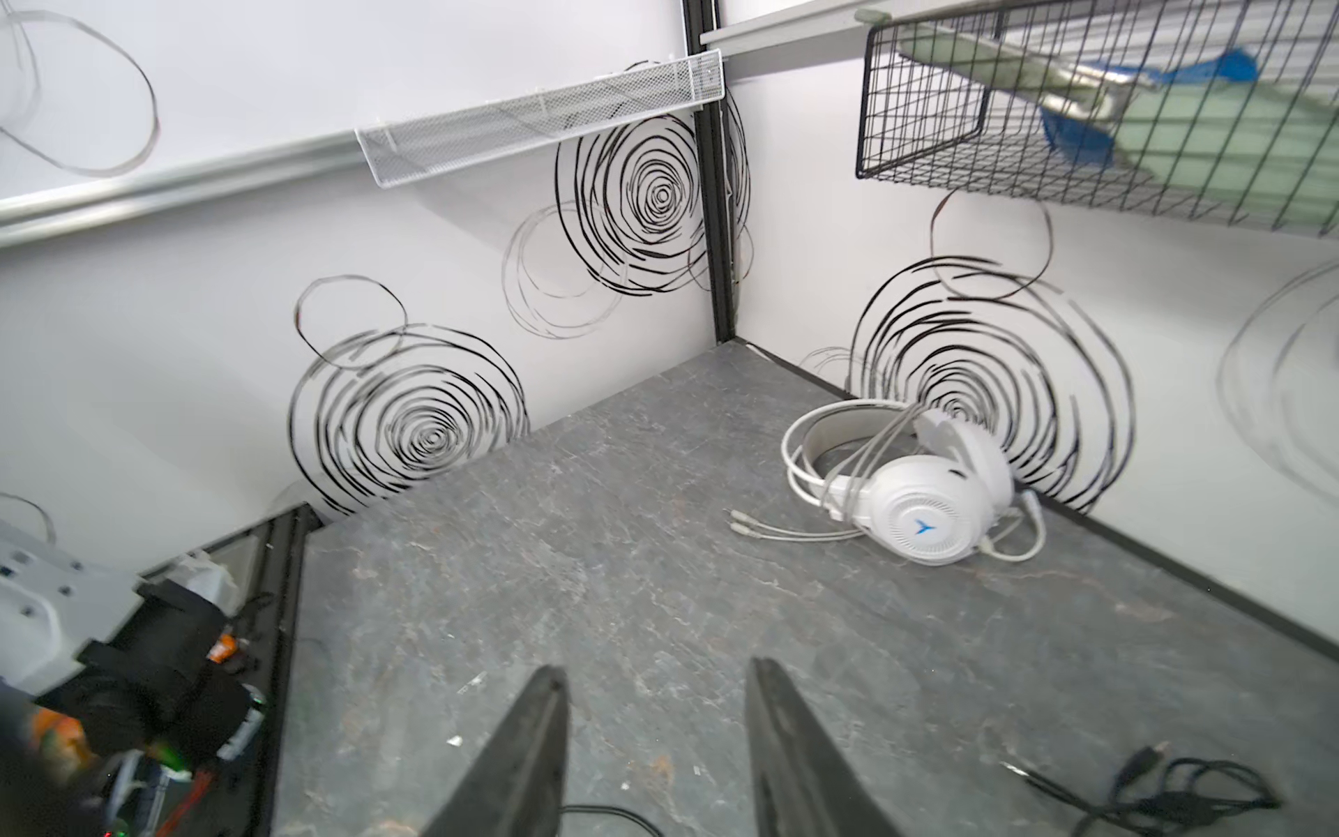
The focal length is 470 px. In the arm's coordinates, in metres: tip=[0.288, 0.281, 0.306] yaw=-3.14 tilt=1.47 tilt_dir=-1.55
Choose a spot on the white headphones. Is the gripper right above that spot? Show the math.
White headphones: pixel (918, 508)
Going straight down, the gripper lands: below the image
Gap right in the image: about 0.203 m
Gap up in the image: about 0.247 m
Image right, in the arm's axes = (cos(yaw), sin(yaw)) = (cos(-3.14), sin(-3.14)) = (-1.000, -0.002)
Image up, in the arm's axes = (-sin(yaw), cos(yaw)) = (0.002, -1.000)
Move = gap right * image right + gap up * image up = 0.203 * (-1.000, -0.002) + 0.247 * (0.002, -1.000) = (-0.203, -0.247) m
Goal = tip + move = (0.288, 0.281) + (-0.203, -0.247) = (0.085, 0.034) m
Distance to move = sqrt((-0.203)^2 + (-0.247)^2) = 0.320 m
Lined up (within 0.02 m)? 0.320 >= 0.02, so no
